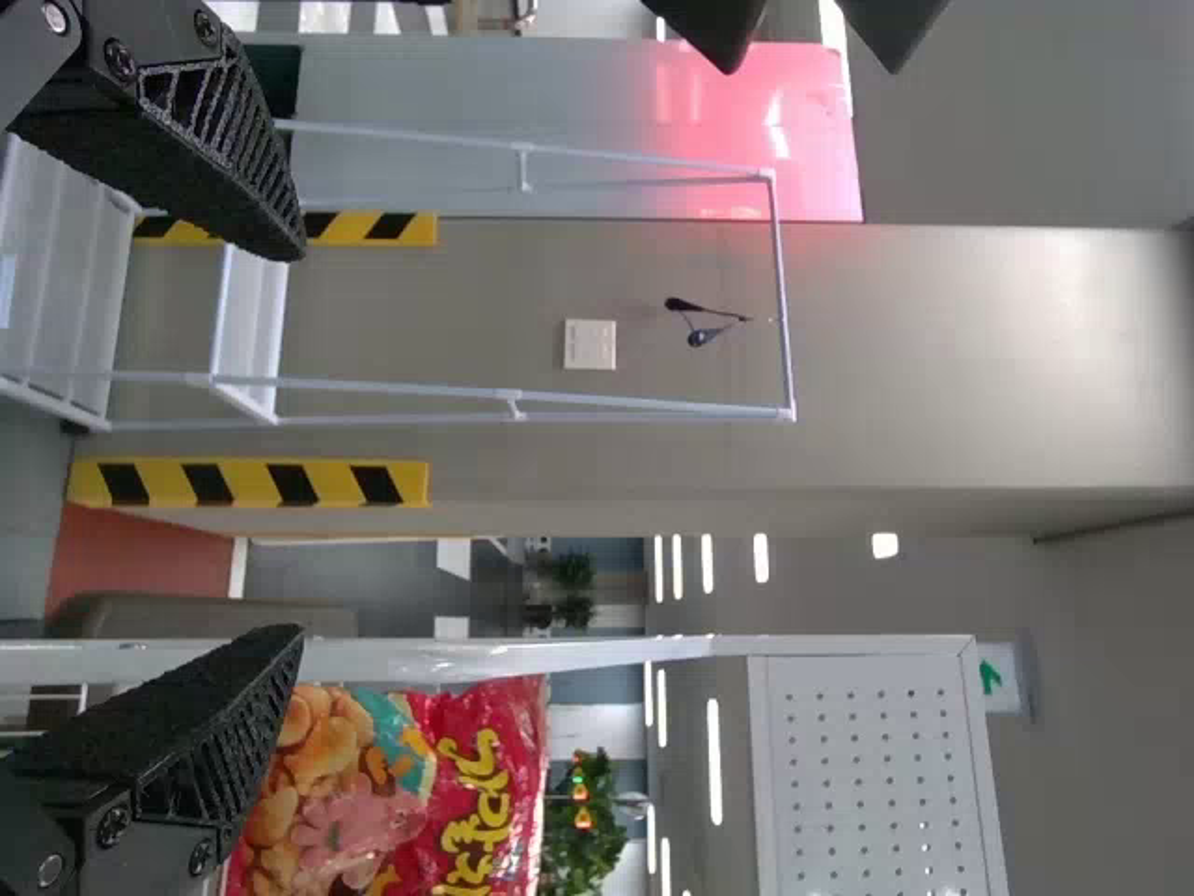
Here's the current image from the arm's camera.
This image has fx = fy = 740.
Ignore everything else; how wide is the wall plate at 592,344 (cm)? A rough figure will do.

12

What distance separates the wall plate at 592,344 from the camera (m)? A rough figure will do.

1.72

